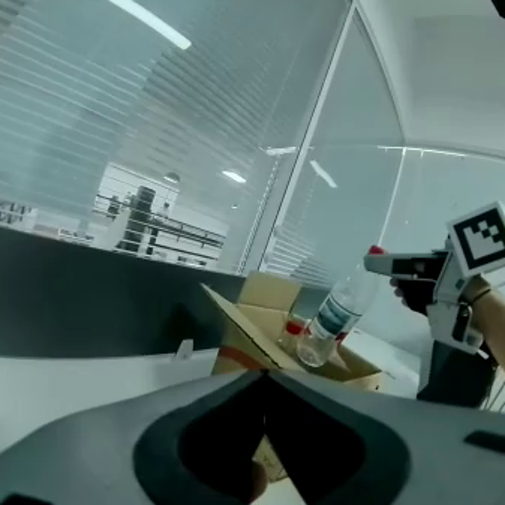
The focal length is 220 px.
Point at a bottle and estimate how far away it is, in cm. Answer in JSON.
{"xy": [345, 303], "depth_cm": 31.9}
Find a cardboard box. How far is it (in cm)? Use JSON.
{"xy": [246, 327], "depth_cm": 31.9}
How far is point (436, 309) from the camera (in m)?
0.231
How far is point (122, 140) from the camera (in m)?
0.397
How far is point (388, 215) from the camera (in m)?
1.684
